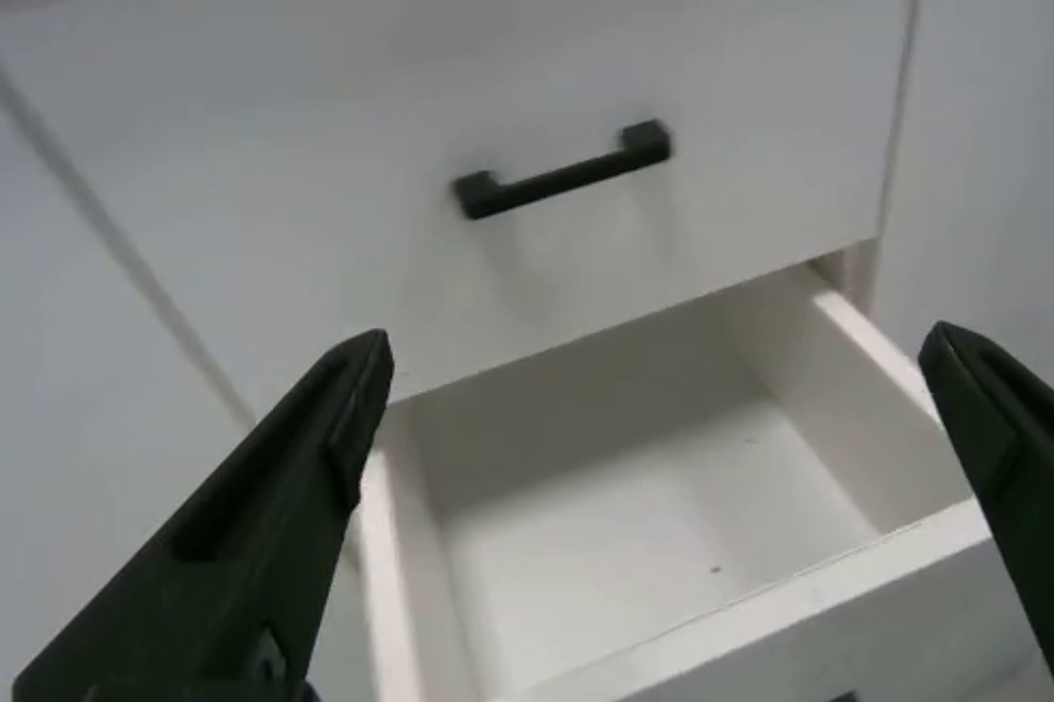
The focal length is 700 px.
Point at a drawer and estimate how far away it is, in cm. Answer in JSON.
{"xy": [269, 126], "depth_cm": 27.6}
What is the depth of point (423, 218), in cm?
32.3
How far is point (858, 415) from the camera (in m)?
0.46
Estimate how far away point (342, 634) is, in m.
0.48
